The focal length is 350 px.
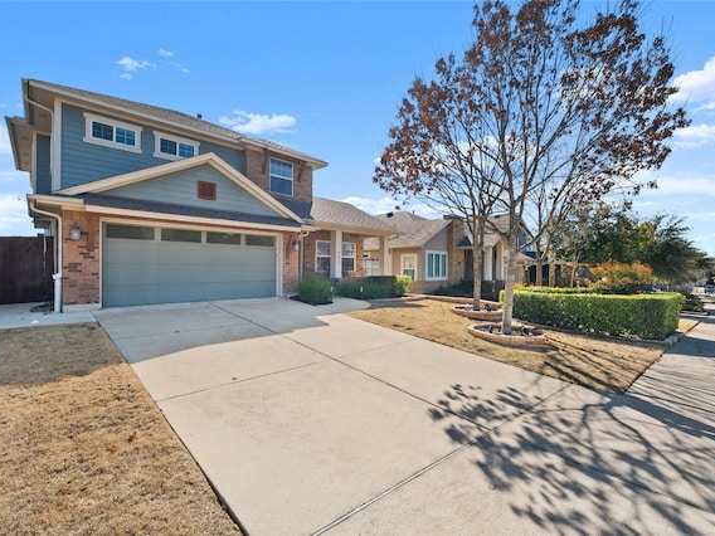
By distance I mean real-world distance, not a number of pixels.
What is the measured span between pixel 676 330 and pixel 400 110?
1064cm

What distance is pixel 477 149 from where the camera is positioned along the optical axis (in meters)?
9.18

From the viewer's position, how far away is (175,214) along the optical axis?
9.64 metres

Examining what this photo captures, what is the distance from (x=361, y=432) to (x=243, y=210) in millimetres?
9721

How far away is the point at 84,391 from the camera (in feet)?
13.5

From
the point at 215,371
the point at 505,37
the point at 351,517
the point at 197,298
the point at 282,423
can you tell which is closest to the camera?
the point at 351,517

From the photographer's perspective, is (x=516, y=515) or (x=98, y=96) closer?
(x=516, y=515)

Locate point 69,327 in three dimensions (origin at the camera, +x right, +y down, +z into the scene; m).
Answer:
(-5.95, 1.24, 7.12)

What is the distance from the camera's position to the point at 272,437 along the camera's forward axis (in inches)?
137

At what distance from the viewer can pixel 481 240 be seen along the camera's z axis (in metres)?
12.9

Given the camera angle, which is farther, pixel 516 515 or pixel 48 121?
pixel 48 121

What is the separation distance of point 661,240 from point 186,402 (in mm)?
26264

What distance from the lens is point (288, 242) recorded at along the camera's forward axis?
12.9 metres

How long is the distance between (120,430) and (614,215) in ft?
78.8

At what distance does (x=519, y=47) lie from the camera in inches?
305

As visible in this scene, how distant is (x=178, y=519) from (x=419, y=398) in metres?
3.10

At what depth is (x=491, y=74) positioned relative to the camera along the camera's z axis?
26.5 ft

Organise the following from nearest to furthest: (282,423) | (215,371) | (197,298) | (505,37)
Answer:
(282,423) → (215,371) → (505,37) → (197,298)

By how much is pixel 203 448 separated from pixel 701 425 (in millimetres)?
5596

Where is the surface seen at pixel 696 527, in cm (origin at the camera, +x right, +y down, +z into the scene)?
(241, 185, 253)

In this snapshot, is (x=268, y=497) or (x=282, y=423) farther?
(x=282, y=423)

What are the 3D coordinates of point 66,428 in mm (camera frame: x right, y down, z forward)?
(-2800, 1542, 3303)

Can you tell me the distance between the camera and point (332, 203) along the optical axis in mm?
19323
